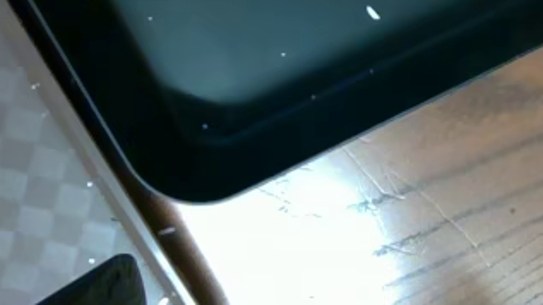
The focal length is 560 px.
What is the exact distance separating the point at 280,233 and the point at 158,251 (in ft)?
0.16

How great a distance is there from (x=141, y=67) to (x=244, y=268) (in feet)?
0.31

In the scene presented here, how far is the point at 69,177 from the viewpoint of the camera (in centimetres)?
23.4

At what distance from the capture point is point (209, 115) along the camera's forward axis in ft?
0.74

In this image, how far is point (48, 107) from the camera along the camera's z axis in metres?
0.23

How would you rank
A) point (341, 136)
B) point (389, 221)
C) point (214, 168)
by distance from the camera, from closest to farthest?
1. point (341, 136)
2. point (214, 168)
3. point (389, 221)

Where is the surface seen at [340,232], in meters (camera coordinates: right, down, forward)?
(0.030, 0.034, 0.241)

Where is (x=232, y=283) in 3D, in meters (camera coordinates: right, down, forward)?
(-0.016, 0.055, 0.249)

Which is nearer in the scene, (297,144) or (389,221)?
(297,144)

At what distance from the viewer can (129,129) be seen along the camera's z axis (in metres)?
0.20

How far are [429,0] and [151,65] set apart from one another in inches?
4.35

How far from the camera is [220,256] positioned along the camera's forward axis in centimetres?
24.5

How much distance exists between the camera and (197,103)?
224 mm

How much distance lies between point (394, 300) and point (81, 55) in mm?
164

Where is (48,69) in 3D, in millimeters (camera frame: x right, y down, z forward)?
(-82, -32, 219)

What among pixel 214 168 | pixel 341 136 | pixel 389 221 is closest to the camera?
pixel 341 136

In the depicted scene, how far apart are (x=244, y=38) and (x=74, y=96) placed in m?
0.07

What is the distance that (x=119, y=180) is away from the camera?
0.760 feet

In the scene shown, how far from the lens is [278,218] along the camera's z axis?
0.24 metres

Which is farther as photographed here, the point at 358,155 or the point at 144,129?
the point at 358,155

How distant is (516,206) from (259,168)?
0.387ft

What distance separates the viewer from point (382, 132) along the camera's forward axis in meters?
0.23

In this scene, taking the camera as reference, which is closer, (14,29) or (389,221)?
(14,29)
